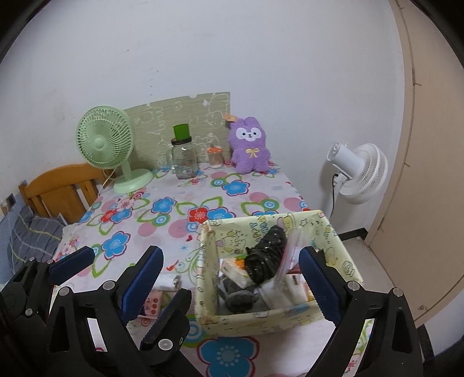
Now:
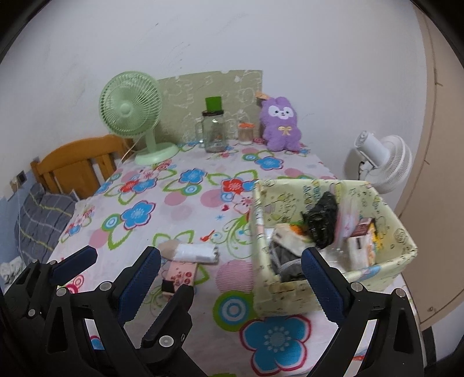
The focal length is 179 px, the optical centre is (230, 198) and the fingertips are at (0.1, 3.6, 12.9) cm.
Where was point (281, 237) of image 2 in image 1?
[228, 271]
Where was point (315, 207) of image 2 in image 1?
[261, 242]
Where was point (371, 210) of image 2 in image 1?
[322, 240]
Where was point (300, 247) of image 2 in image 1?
[242, 281]
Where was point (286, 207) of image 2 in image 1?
[235, 241]
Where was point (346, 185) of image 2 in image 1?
[295, 217]
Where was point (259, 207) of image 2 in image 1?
[201, 249]
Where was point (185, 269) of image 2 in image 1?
[153, 295]
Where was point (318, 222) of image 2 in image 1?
[253, 262]
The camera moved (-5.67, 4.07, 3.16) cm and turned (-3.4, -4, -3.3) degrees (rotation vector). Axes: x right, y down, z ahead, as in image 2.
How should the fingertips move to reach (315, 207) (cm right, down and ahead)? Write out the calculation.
In image 1: (261, 242)
Lens distortion: too large to triangulate
Depth ≈ 22.2 cm
Right of the camera ≈ 11.5 cm
Down from the camera ≈ 1.2 cm
From the fingertips = (right, down, depth) - fingertips = (11.5, 1.2, 22.2) - (0.1, 3.6, 12.9) = (11.4, -2.4, 9.3) cm
Is that point where the fingertips would close? no
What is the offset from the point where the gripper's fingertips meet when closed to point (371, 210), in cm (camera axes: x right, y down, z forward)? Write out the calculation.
In image 1: (322, 240)
Lens distortion: too large to triangulate
Depth ≈ 20.7 cm
Right of the camera ≈ 21.2 cm
Down from the camera ≈ 1.8 cm
From the fingertips = (right, down, depth) - fingertips = (21.2, 1.8, 20.7) - (0.1, 3.6, 12.9) = (21.1, -1.8, 7.8) cm
Is that point where the fingertips would close? no
